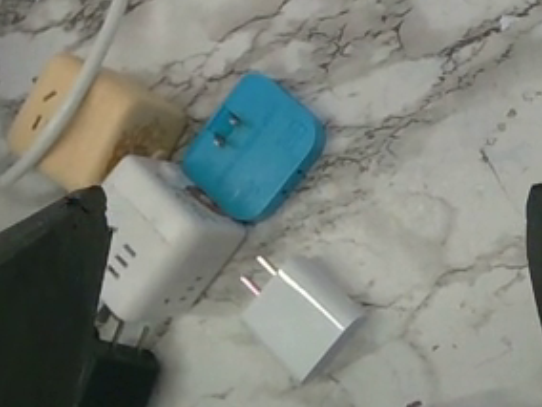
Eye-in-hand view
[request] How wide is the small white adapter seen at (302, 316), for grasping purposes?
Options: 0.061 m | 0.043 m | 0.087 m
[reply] 0.043 m
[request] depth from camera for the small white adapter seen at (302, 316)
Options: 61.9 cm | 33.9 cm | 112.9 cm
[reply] 33.9 cm
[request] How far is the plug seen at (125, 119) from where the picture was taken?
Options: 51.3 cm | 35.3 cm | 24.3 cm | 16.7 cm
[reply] 35.3 cm
